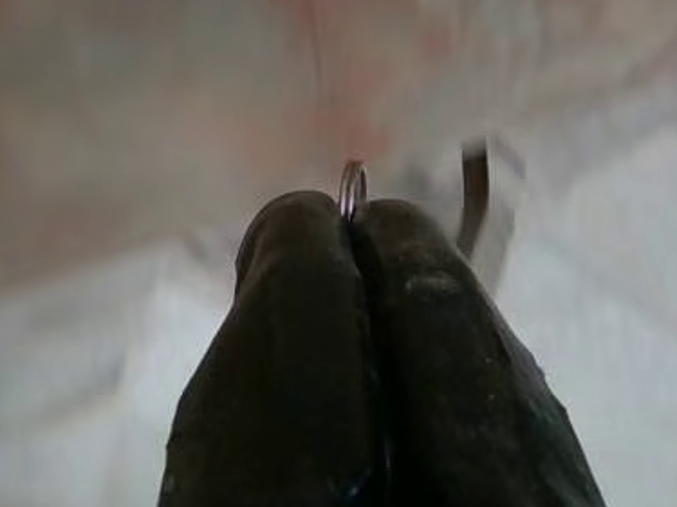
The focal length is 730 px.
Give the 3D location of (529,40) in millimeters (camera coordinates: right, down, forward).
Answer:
(94, -106, 357)

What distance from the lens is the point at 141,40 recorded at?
0.23 metres

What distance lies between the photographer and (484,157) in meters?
0.65

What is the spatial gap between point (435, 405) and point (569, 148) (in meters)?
0.80

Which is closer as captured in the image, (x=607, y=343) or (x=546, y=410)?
(x=546, y=410)

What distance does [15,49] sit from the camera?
0.21 meters

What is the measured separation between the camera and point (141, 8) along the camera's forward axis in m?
0.21

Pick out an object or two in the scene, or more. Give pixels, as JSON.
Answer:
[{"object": "small metal ring", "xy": [354, 188]}]

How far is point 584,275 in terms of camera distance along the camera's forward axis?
2.593 ft

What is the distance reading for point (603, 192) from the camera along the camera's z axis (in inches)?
32.05

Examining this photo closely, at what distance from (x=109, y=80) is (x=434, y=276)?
0.21 meters

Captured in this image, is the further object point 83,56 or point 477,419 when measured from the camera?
point 83,56

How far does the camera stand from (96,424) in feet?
2.17

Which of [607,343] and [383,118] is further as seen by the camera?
[607,343]

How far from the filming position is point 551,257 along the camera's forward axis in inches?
30.98

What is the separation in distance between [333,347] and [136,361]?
651mm

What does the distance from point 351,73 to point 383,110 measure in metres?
0.06

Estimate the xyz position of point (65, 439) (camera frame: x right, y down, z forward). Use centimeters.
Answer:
(-24.4, 16.4, 65.4)
